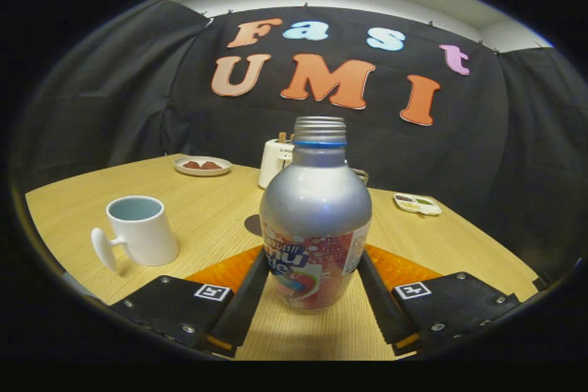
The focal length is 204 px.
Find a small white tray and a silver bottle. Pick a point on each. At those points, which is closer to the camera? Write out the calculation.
Small white tray: at (417, 204), depth ≈ 61.3 cm
Silver bottle: at (315, 217), depth ≈ 9.6 cm
Depths: 9.6 < 61.3
Answer: silver bottle
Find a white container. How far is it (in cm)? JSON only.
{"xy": [275, 162], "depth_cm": 58.9}
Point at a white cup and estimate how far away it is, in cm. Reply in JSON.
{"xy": [142, 232], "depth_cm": 15.7}
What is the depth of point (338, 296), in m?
0.130
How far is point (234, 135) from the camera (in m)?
0.887
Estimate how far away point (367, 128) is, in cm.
78.1
